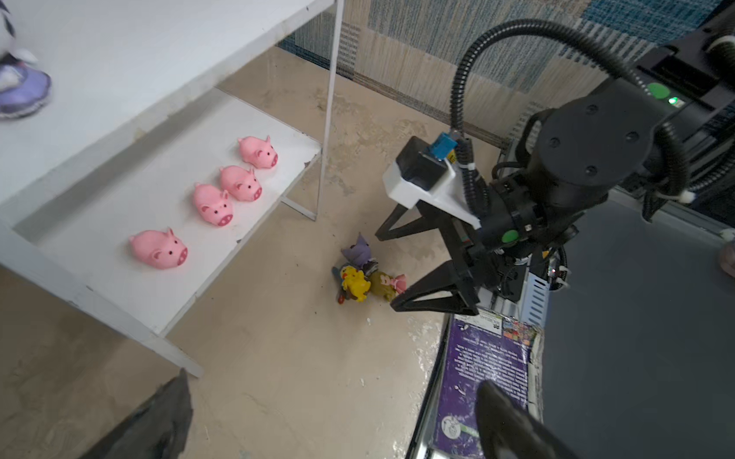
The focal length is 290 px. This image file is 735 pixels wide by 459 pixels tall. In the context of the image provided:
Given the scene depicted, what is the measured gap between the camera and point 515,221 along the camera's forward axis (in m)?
0.278

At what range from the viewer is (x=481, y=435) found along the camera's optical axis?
0.098 metres

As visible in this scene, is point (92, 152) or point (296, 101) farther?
point (296, 101)

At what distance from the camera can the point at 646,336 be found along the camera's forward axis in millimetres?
540

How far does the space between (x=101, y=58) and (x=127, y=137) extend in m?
0.058

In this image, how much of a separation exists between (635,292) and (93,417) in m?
0.853

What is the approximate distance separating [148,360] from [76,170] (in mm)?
342

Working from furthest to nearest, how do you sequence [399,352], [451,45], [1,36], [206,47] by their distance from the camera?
1. [451,45]
2. [399,352]
3. [206,47]
4. [1,36]

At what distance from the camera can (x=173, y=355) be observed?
0.269 metres

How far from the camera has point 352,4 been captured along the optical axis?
70.1 cm

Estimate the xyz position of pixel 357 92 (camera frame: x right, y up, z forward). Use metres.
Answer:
(-0.032, 0.328, 0.747)

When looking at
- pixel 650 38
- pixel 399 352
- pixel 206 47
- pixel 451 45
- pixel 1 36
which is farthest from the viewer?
pixel 451 45

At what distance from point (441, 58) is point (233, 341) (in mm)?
700

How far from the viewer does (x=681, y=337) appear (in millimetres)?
552

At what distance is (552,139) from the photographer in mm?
216

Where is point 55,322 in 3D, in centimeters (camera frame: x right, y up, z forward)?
(-42.9, -12.0, 35.3)

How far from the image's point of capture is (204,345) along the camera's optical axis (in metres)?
0.382

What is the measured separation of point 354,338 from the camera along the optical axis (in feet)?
1.422

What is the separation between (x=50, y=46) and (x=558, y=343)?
0.652m

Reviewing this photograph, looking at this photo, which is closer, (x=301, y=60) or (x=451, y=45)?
(x=451, y=45)

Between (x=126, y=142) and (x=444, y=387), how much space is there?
0.427m

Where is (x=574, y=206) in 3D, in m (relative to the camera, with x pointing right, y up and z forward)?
(0.157, 0.016, 0.247)

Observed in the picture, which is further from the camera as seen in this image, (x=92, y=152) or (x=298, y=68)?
(x=298, y=68)
